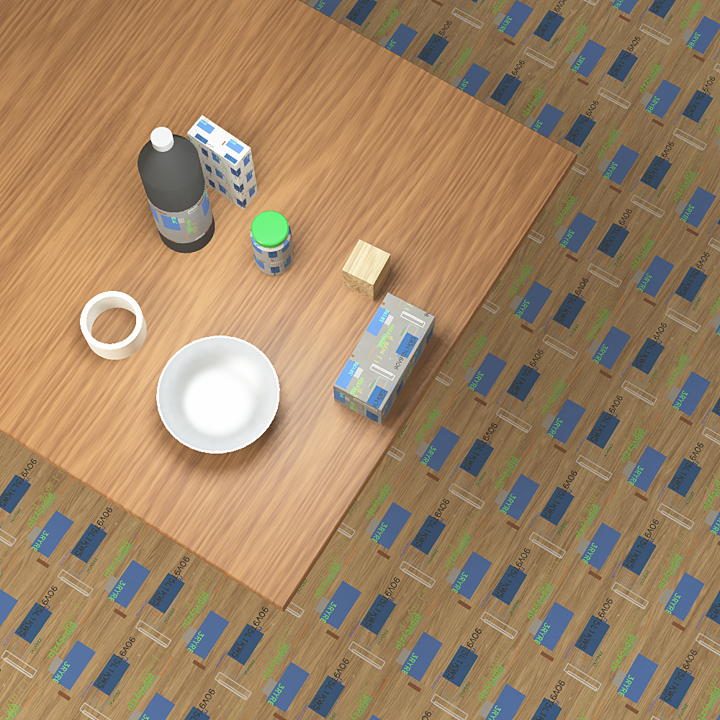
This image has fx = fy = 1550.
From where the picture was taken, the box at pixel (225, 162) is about 7.5 ft away.
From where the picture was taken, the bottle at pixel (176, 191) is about 7.2 ft away.
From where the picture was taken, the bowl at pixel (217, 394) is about 7.6 ft away.
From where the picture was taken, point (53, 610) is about 9.5 ft away.
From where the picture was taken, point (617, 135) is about 10.5 ft away.
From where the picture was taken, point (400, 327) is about 7.5 ft away.
